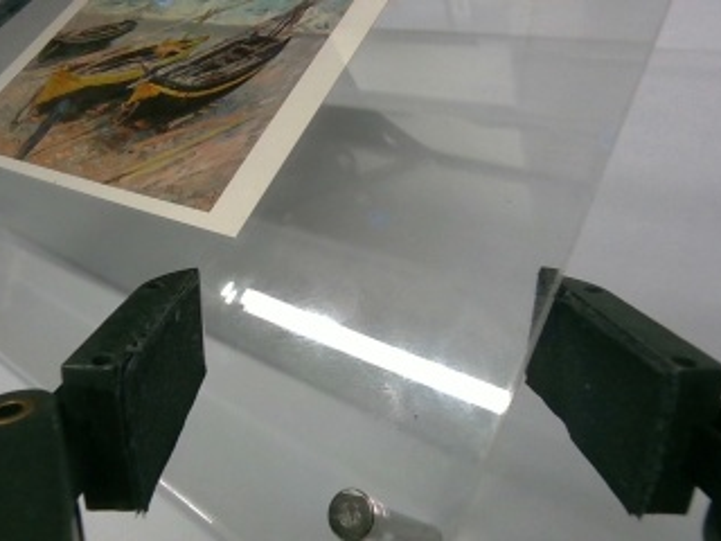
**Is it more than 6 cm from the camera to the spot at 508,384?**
Yes

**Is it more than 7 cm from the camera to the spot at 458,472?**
Yes

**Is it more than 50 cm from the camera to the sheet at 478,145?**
No

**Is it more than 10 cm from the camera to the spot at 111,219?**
Yes

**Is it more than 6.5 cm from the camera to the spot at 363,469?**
Yes

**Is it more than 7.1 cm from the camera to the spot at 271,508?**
Yes

